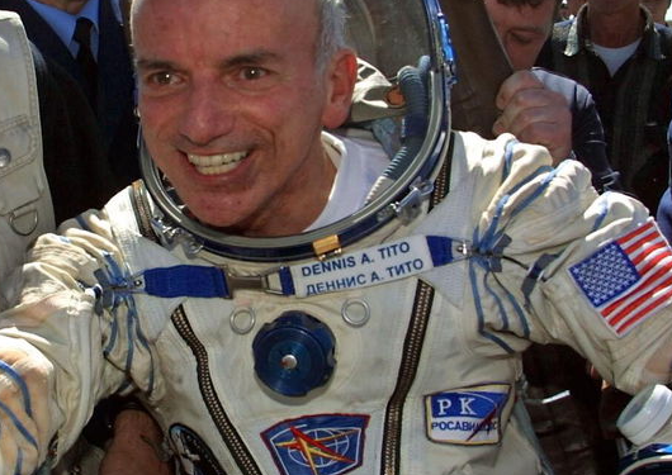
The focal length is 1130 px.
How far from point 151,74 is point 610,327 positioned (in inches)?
38.6

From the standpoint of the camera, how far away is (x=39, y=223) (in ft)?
8.18

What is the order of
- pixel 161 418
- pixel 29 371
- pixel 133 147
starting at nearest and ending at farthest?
pixel 29 371
pixel 161 418
pixel 133 147

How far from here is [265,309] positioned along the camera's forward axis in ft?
7.09

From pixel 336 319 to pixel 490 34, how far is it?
110 cm

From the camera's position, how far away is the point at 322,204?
234 cm

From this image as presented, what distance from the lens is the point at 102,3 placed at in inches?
150

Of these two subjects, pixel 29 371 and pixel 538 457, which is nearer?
pixel 29 371

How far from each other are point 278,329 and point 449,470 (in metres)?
0.42

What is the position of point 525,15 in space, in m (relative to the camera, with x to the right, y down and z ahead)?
(0.61, -0.72, 3.73)

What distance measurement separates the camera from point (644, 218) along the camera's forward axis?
2241mm

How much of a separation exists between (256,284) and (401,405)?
358 millimetres

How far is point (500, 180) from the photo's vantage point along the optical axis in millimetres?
2265

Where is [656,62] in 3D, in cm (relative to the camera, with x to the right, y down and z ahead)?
(156, -86, 576)

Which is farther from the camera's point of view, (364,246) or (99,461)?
(99,461)

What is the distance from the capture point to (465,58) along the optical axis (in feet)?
9.58

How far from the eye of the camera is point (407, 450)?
215cm

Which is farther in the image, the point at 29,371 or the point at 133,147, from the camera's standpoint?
the point at 133,147

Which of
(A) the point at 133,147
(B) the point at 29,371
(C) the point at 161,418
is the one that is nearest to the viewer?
(B) the point at 29,371

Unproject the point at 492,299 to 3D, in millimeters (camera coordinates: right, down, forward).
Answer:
(294, 118, 2186)

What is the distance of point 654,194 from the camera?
5324mm

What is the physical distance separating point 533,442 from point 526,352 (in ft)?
2.08

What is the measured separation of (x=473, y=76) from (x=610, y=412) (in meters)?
0.95
